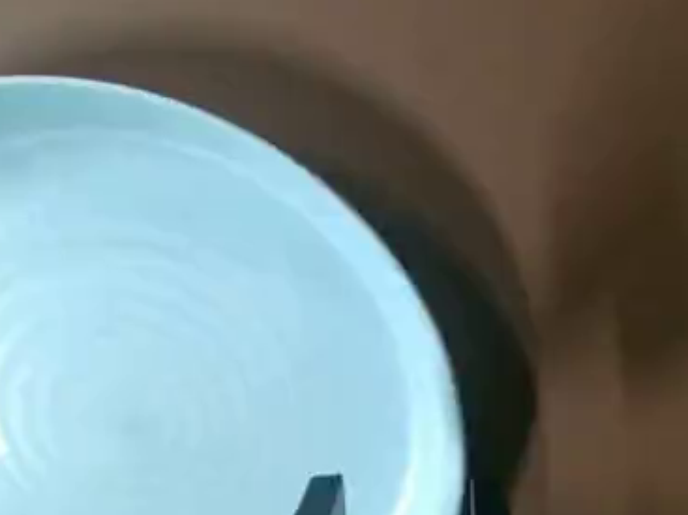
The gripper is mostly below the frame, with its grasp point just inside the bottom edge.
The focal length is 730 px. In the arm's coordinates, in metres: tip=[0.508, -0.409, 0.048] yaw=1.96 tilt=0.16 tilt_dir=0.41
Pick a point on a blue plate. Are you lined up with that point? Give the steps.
Blue plate: pixel (132, 349)
Spot straight below the gripper: (417, 425)
Offset right in the picture ≈ -0.075 m
Offset up in the picture ≈ 0.020 m
Picture right, in the arm's axes = (cos(yaw), sin(yaw)) = (cos(1.96), sin(1.96)) = (-0.379, 0.925)
Picture up, in the arm's axes = (-sin(yaw), cos(yaw)) = (-0.925, -0.379)
Move = offset right × picture right + offset up × picture up = -0.075 × (-0.379, 0.925) + 0.020 × (-0.925, -0.379) = (0.010, -0.077) m
New position = tip + move = (0.508, -0.409) + (0.010, -0.077) = (0.518, -0.486) m
Length of the move = √(0.010² + (-0.077)²) = 0.078 m
Lined up (within 0.02 m)? 0.078 ≥ 0.02, so no
